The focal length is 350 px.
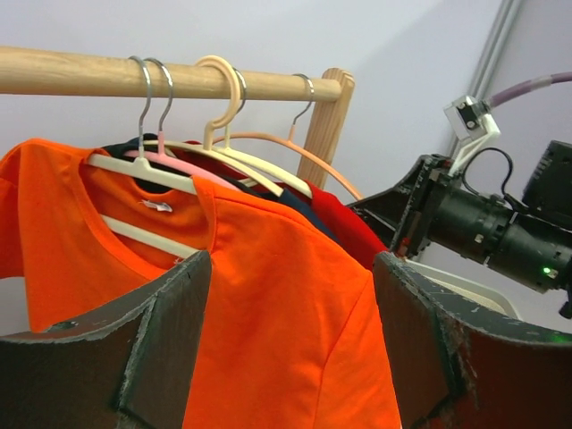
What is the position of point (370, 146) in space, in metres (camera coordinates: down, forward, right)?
(-0.156, 0.789, 0.180)

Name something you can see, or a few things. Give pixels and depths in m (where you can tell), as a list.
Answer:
- white hanger (147, 176)
- wooden rail (71, 73): 0.231 m

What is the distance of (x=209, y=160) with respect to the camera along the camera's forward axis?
35.1cm

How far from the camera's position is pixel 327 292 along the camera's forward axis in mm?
234

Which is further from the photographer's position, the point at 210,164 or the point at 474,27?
the point at 474,27

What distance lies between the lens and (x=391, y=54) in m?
0.702

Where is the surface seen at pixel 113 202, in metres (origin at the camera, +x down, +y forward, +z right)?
(-0.012, 0.327, -0.167)

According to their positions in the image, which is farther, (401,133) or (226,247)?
(401,133)

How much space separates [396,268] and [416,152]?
81.5cm

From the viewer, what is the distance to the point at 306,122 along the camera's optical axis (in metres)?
0.682

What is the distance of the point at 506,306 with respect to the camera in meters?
0.748

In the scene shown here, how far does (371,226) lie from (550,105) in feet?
2.001

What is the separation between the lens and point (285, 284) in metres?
0.242

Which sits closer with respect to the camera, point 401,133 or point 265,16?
point 265,16

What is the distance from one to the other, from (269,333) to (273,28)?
0.508 m

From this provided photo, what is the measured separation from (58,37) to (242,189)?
37.6 centimetres

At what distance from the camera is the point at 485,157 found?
83.6cm

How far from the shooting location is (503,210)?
295 mm
